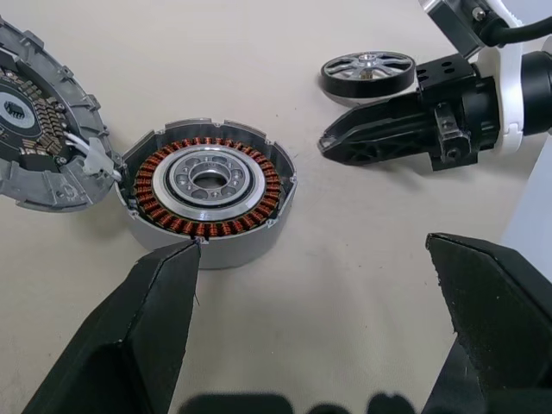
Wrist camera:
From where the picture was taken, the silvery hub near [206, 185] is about 161 mm away.
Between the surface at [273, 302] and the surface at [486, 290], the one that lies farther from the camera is the surface at [273, 302].
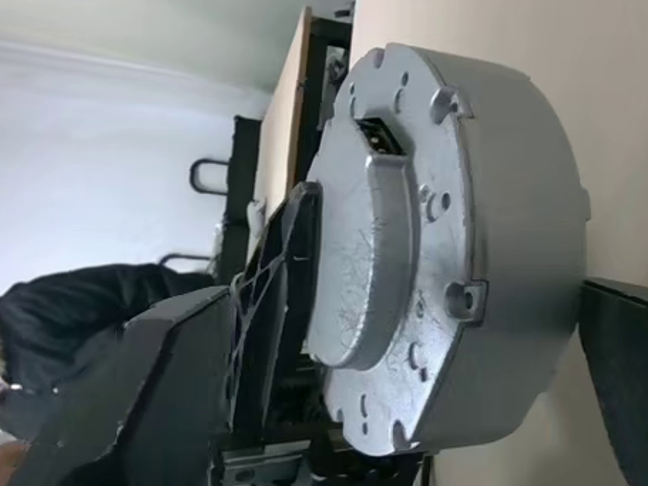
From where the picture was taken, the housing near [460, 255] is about 84 mm away.
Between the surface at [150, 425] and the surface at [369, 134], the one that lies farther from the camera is the surface at [369, 134].
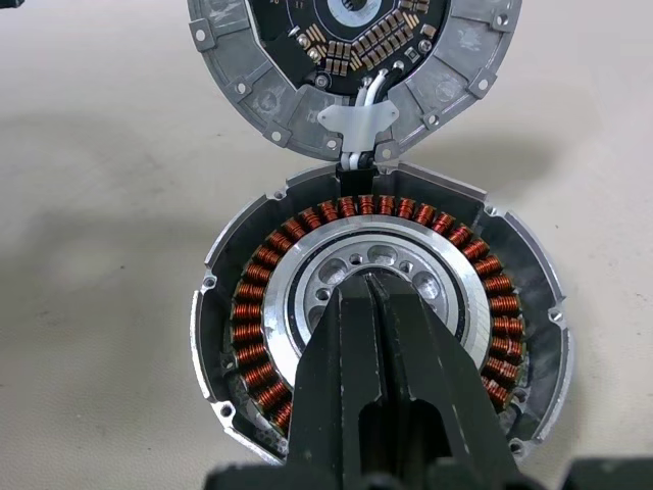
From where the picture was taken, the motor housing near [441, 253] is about 110 mm away.
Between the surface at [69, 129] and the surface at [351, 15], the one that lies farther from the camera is the surface at [69, 129].
